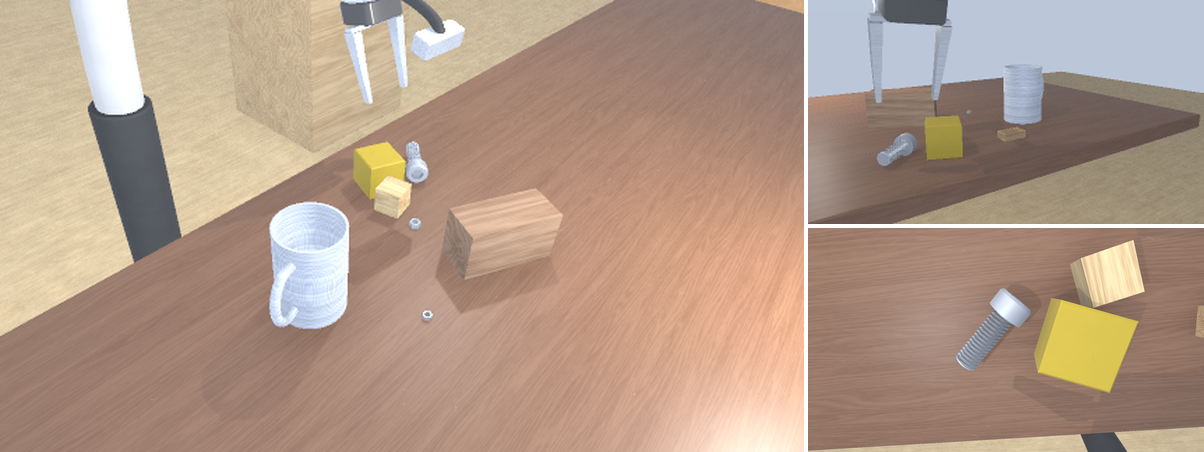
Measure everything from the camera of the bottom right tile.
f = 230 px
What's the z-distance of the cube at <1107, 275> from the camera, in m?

0.154 m

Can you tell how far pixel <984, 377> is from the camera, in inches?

8.4 in

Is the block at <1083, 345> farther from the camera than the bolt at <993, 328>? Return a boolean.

false

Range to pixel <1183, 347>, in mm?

195 mm

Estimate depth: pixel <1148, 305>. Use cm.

19.0 cm

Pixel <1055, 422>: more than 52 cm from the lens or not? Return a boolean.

false

